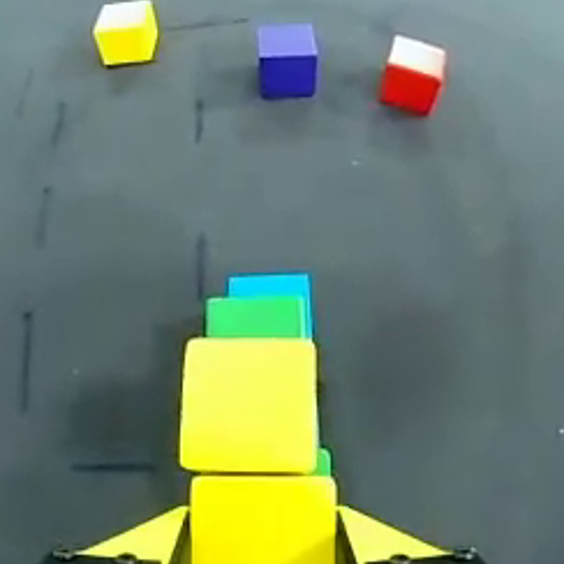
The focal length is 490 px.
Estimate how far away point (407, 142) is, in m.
0.237
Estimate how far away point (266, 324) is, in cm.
14.5
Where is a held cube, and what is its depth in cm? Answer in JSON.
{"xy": [262, 544], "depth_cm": 9.8}
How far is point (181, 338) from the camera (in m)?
0.207
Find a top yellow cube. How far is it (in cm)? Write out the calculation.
Location: (250, 405)
Edge pixels: (181, 405), (315, 405)
Size in pixels = 315 − 181 = 134 px
Real size ≈ 3.0 cm
Depth = focal length × real size / size in pixels = 490 × 3.0 / 134 = 11.0 cm
